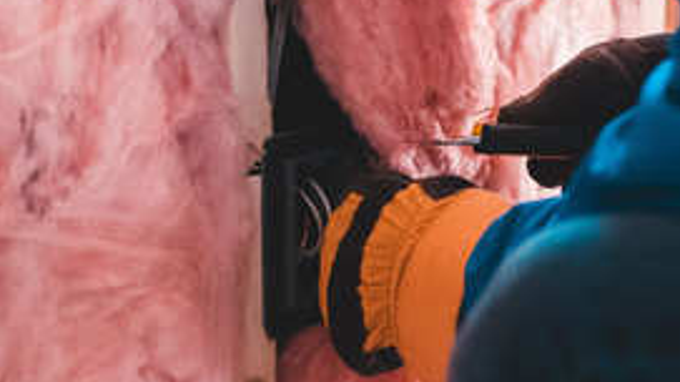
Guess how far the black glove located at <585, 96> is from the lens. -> 1308 mm
